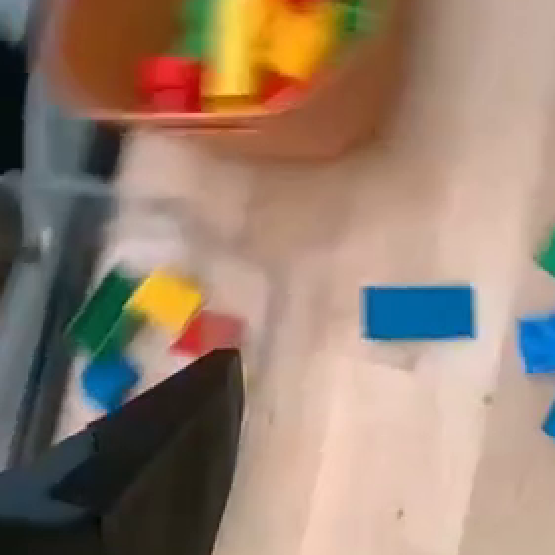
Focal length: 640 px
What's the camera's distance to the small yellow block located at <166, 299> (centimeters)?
43.5 cm
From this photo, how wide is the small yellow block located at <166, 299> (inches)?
1.6 in
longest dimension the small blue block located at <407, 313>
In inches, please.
2.7 in
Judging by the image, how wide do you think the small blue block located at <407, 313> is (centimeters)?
3.2 cm
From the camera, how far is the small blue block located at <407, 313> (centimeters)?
39.8 cm
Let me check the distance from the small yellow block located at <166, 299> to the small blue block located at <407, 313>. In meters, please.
0.165 m
